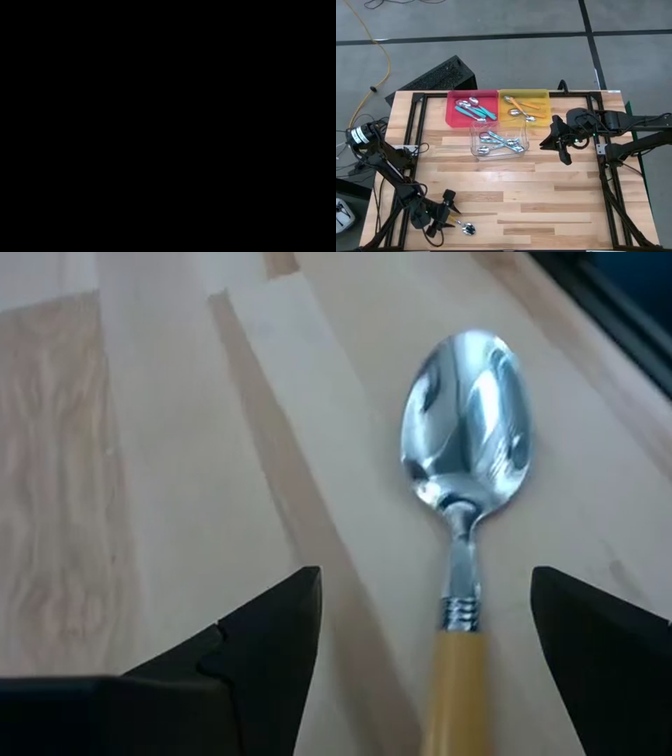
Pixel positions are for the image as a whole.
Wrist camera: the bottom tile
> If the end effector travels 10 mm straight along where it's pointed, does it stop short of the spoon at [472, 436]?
yes
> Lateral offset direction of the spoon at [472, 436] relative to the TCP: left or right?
Right for the spoon at [472, 436].
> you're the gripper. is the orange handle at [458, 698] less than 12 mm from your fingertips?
no
